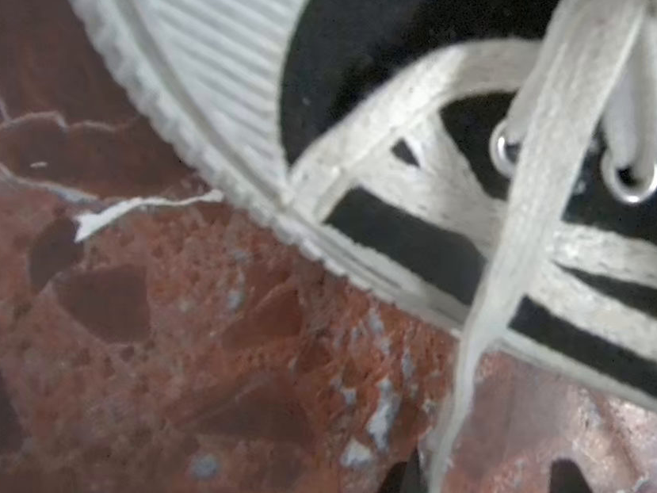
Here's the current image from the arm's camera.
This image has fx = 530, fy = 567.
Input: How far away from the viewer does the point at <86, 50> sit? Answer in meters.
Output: 0.113
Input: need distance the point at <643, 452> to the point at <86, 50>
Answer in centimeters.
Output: 14.3
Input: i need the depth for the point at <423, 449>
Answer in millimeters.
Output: 122
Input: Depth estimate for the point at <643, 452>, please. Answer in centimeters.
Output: 11.8
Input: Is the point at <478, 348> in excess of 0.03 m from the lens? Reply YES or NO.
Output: YES.
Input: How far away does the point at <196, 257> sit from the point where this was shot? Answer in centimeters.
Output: 11.9
